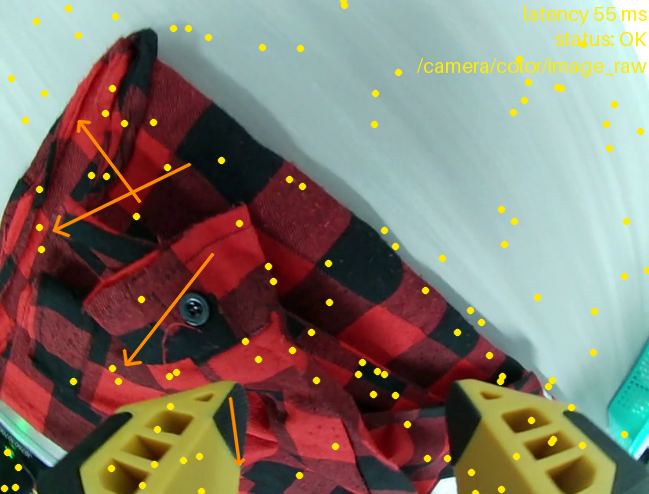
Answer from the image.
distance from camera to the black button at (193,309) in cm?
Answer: 11.4 cm.
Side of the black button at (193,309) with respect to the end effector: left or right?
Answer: Left.
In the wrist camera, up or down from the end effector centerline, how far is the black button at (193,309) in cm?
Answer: Up: 1.0 cm.
